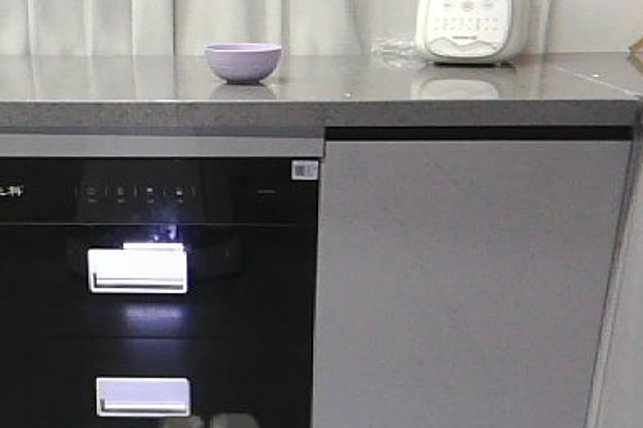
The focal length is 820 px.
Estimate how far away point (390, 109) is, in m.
1.224
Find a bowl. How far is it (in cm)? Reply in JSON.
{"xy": [240, 64], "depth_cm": 135.6}
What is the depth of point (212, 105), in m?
1.236
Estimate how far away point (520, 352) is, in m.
1.360
